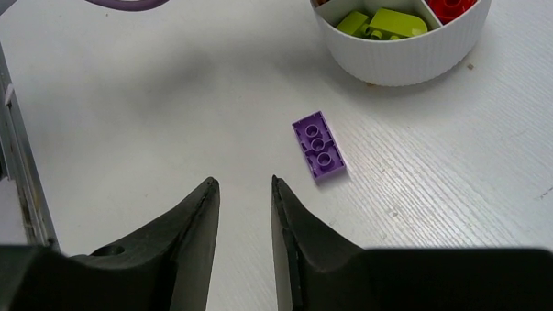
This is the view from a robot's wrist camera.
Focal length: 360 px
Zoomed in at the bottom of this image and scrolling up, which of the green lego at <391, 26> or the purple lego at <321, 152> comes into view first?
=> the purple lego
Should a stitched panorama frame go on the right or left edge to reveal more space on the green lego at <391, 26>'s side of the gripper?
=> right
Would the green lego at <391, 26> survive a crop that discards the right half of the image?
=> no
